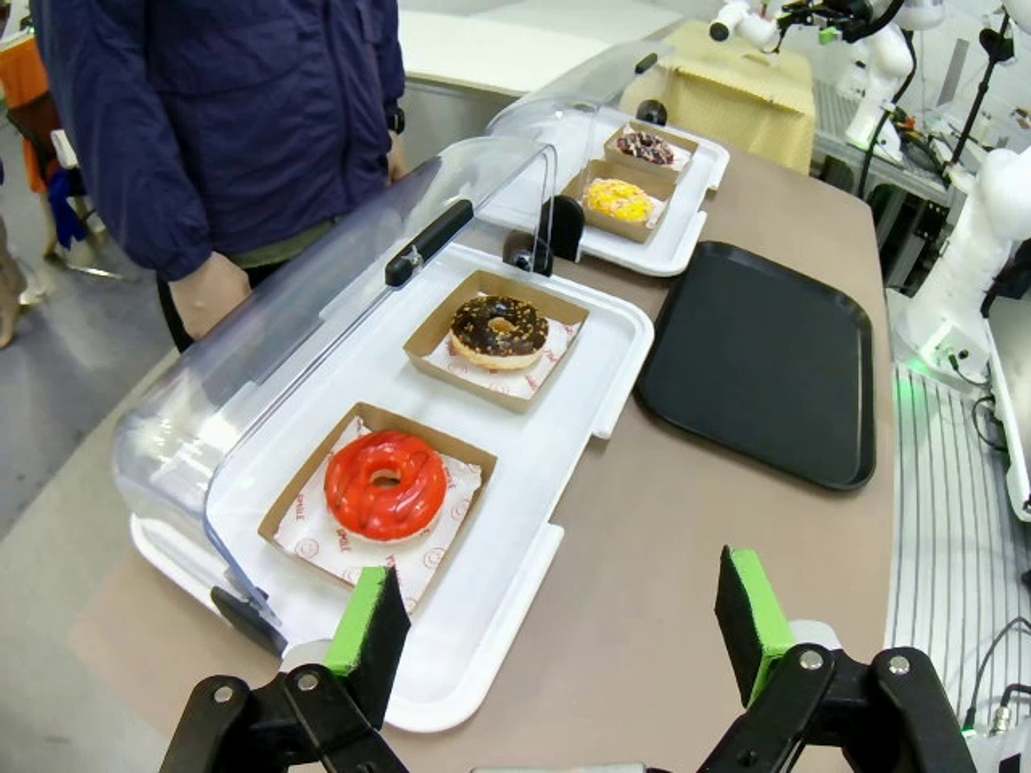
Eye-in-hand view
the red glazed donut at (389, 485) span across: 8.9 cm
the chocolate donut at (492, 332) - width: 9.3 cm
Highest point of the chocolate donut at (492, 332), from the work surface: 3.6 cm
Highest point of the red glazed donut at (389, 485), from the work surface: 4.4 cm
